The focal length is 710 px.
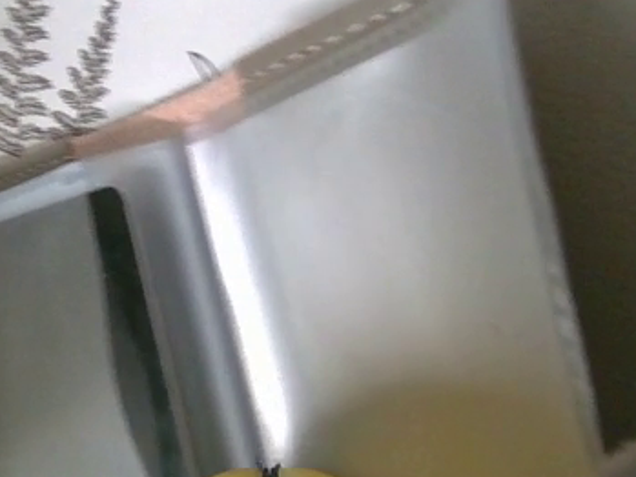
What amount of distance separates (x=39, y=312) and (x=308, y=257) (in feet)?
0.181

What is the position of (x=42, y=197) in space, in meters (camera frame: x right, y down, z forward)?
(-0.047, -0.007, 0.118)

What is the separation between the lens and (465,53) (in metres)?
0.081

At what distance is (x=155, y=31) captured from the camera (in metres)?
0.106

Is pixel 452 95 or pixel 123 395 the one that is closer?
pixel 452 95

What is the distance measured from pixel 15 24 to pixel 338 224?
7.3 cm

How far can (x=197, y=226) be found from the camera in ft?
0.337

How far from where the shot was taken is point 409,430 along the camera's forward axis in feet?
0.291

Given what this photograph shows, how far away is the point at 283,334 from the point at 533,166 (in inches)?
1.56

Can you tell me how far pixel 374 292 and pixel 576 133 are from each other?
2.9 centimetres

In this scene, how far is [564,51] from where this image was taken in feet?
0.253

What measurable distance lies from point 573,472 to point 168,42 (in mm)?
79

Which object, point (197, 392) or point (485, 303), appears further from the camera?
point (197, 392)

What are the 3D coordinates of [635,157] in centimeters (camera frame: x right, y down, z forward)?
(3.2, -0.8, 7.5)

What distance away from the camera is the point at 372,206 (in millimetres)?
88

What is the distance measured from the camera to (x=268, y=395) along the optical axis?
0.100m

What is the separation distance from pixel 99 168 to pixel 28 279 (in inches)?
1.08

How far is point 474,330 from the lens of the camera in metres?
0.083

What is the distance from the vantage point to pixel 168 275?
103 millimetres

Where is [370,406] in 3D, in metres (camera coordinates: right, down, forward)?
(0.007, 0.021, 0.091)
